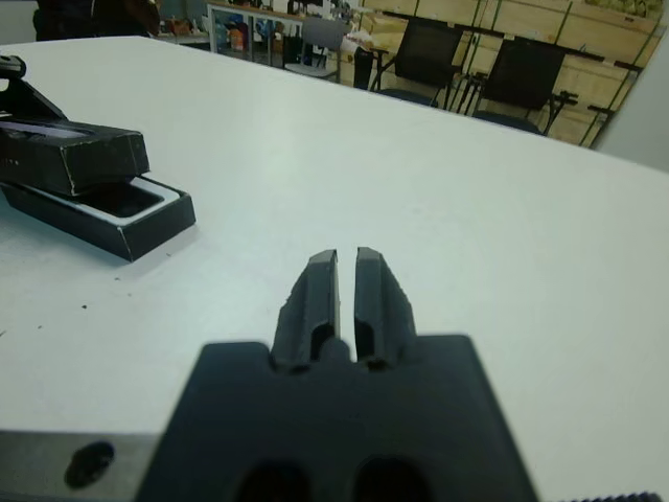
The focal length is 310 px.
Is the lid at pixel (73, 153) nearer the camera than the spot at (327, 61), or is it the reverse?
The lid at pixel (73, 153)
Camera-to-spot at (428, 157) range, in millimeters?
Around 373 mm
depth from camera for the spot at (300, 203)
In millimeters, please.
Around 248 mm
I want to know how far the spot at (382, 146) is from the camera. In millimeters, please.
Around 378 mm
